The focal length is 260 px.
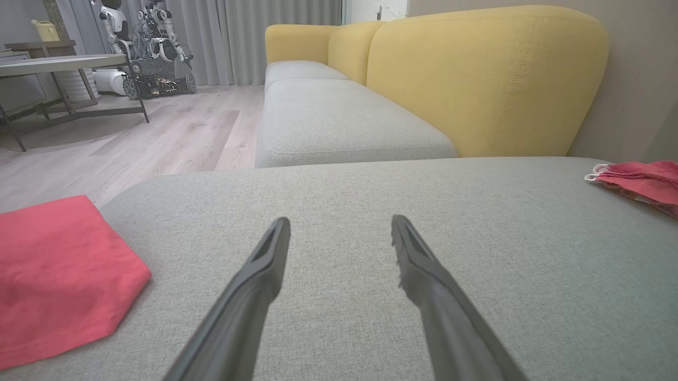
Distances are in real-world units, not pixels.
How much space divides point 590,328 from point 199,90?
3.703 m

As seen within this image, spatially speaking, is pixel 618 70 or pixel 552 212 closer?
pixel 552 212

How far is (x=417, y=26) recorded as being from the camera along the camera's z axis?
40.43 inches

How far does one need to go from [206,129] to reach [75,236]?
5.906ft

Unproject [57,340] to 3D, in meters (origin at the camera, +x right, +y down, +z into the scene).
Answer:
(-0.222, 0.109, 0.188)

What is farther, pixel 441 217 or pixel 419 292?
pixel 441 217

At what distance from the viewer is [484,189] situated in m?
0.399

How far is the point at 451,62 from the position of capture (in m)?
0.805

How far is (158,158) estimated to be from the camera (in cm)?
137.9

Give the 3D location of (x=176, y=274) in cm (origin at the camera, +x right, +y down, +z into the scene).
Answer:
(-16.3, 7.3, 25.4)

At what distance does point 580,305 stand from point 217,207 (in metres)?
0.425

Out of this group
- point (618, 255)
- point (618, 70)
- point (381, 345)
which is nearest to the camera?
point (381, 345)

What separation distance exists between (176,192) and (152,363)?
0.272 meters

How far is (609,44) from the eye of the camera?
25.05 inches

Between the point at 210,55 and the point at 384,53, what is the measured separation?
287.0 centimetres

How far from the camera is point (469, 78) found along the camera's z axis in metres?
0.735

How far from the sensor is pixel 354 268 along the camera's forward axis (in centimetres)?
26.4

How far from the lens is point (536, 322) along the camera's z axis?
0.730 ft

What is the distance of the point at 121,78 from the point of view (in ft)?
8.411

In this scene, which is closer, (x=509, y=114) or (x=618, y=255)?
(x=618, y=255)

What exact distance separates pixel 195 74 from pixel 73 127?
1837mm

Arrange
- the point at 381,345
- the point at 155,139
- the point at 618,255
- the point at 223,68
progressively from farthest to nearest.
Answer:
1. the point at 223,68
2. the point at 155,139
3. the point at 618,255
4. the point at 381,345

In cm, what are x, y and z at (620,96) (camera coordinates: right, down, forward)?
(73.4, -27.7, 63.1)
